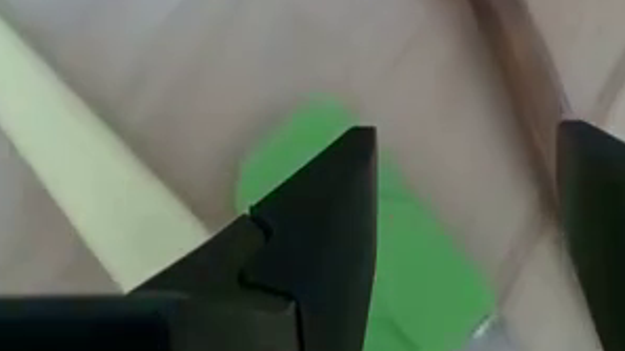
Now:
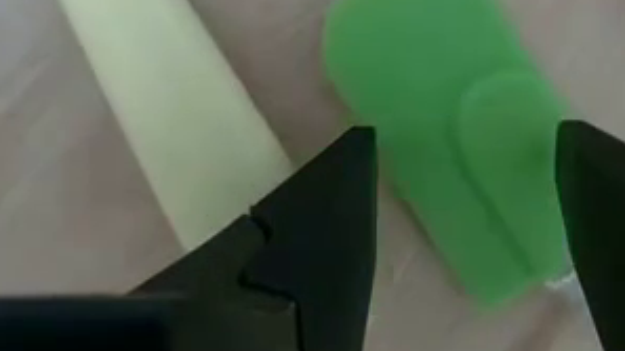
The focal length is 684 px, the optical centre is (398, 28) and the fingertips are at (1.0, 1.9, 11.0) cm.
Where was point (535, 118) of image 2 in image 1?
[416, 238]
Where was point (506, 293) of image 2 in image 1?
out of view
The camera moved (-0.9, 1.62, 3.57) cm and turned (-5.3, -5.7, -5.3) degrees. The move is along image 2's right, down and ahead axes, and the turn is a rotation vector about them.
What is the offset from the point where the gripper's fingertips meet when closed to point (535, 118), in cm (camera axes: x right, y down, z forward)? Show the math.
In image 1: (416, 238)
Lens distortion: small
Without the rotation = (416, 238) rotated by (5.3, 5.7, 5.3) degrees = (467, 175)
Parallax in x = 467 − 535 = -68 px
Pixels from centre = 467 − 398 = 69 px
Depth = (focal length × move right − pixels from centre × move ahead) ÷ parallax = (684 × (-0.9) − 69 × 3.57) ÷ (-68) = (-615.6 − 246.33) ÷ (-68) = -861.93 ÷ (-68) = 12.7 cm
Right of the camera = (x − centre x) × depth ÷ focal length = (535 − 398) × 12.7 ÷ 684 = 2.5 cm
Down from the camera = (y − centre y) × depth ÷ focal length = (118 − 28) × 12.7 ÷ 684 = 1.7 cm
Offset = (right, down, depth) − fingertips = (2.5, 1.7, 12.7) − (1.0, 1.9, 11.0) = (1.5, -0.2, 1.7) cm
Between the fingers? no
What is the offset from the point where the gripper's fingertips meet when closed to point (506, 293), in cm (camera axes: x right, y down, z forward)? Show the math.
In image 1: out of view, so can't triangulate
Depth by eye ≈ 11.8 cm
Right of the camera = (x − centre x) × depth ÷ focal length = (506 − 398) × 11.8 ÷ 684 = 1.9 cm
Down from the camera = (y − centre y) × depth ÷ focal length = (293 − 28) × 11.8 ÷ 684 = 4.6 cm
Offset = (right, down, depth) − fingertips = (1.9, 4.6, 11.8) − (1.0, 1.9, 11.0) = (0.9, 2.7, 0.8) cm
Between the fingers? no
